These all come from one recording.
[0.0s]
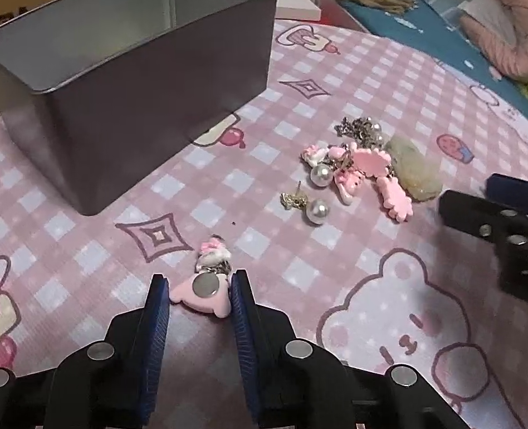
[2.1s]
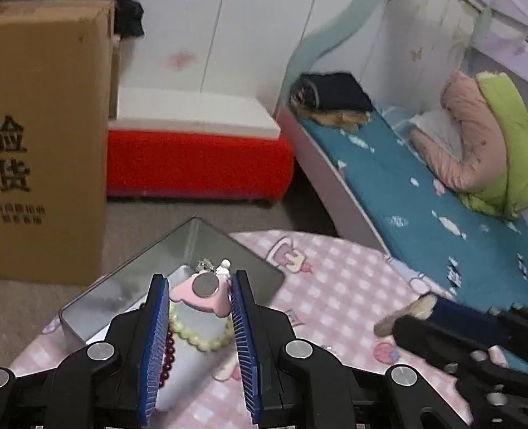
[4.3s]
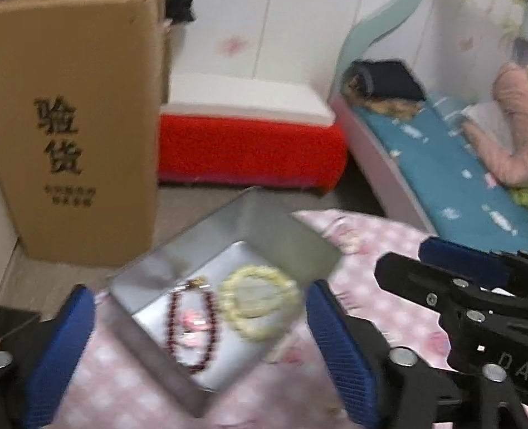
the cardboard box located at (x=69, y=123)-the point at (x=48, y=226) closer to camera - The cardboard box located at (x=69, y=123).
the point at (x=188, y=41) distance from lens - 126.6 centimetres.
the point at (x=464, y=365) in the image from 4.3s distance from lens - 9.2 centimetres.
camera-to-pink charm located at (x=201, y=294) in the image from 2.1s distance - 12.9 centimetres.
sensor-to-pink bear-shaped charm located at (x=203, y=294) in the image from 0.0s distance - 12.6 centimetres.
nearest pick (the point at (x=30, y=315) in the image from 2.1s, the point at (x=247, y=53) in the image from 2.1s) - The point at (x=30, y=315) in the image from 2.1s.
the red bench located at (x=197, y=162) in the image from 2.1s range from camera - 126.4 centimetres.
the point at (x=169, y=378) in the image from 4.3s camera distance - 18.3 centimetres.
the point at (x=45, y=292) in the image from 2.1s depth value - 93.1 centimetres.
